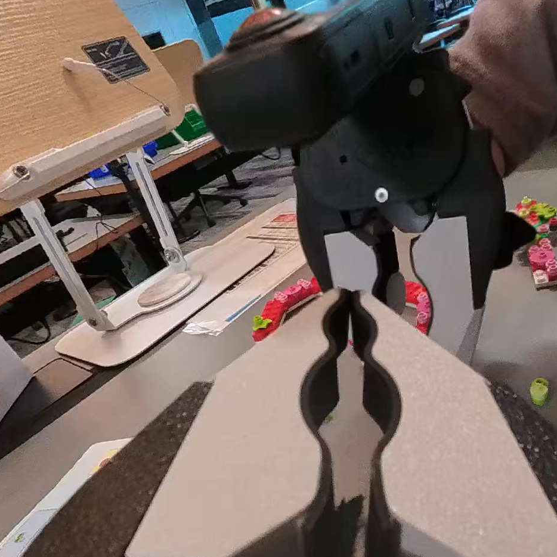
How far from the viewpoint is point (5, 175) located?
0.409 metres

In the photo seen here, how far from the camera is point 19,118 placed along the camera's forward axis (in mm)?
456

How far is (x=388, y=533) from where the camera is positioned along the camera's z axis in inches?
2.68

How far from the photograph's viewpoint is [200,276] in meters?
0.554

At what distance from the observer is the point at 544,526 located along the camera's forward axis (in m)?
0.059

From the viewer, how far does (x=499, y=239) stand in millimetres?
189

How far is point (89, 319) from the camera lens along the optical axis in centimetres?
51.2

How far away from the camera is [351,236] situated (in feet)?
0.730
